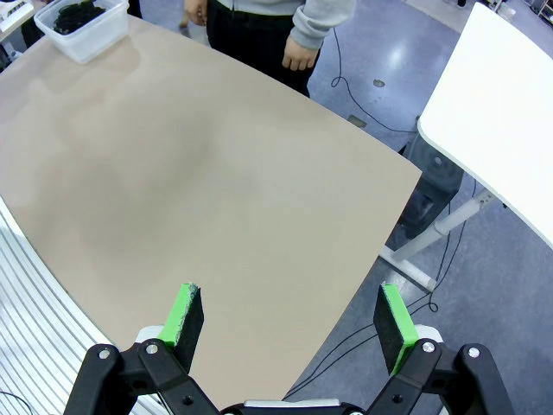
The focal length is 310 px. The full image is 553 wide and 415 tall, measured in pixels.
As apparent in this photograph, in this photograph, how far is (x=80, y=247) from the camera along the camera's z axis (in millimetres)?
478

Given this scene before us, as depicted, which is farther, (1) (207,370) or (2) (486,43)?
(2) (486,43)

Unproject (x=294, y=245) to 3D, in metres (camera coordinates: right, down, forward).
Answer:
(0.028, 0.052, 0.511)

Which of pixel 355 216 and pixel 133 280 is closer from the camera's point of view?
pixel 133 280

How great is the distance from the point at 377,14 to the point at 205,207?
2741 mm

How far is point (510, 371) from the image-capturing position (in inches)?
48.26

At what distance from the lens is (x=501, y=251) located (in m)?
1.499

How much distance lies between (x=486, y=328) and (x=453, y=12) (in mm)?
3275

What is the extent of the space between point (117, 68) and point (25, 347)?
657 millimetres

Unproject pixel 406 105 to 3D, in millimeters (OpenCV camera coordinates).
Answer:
(853, -720, 1858)

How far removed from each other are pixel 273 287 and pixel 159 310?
0.608 feet

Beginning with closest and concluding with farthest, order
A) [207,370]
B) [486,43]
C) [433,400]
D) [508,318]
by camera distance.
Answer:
[207,370] < [486,43] < [433,400] < [508,318]

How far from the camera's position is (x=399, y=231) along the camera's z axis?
151.2 centimetres

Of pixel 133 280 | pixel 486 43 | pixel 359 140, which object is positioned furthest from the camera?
pixel 486 43

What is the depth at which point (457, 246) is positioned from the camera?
4.917 feet

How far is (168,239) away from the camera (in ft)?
1.633

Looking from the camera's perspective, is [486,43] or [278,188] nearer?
[278,188]

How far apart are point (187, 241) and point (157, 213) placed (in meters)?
0.077

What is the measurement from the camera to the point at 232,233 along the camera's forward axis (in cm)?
51.1

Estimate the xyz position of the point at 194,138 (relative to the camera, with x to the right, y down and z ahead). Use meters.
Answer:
(-0.159, -0.146, 0.579)

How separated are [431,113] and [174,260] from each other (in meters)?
0.655

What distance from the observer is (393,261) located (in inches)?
55.52

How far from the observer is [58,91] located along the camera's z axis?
61.7cm
